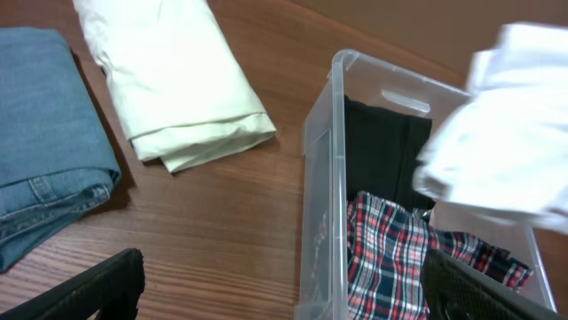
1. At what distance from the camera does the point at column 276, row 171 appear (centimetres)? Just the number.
41.0
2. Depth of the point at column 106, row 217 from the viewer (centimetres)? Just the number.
31.7
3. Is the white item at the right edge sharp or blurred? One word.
Blurred
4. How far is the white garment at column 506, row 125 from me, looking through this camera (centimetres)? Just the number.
26.1
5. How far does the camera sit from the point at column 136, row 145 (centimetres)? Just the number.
33.6
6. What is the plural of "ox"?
Oxen
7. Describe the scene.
Folded cloth items, one blue and one off-white, lie on a brown wood-grain surface beside an open, pale translucent bin. The bin holds a black item and a plaid one, and a blurred white item is above its right side. Dark gripper fingers show at the bottom edge.
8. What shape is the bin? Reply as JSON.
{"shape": "rectangular"}
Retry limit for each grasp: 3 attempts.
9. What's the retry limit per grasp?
3 attempts
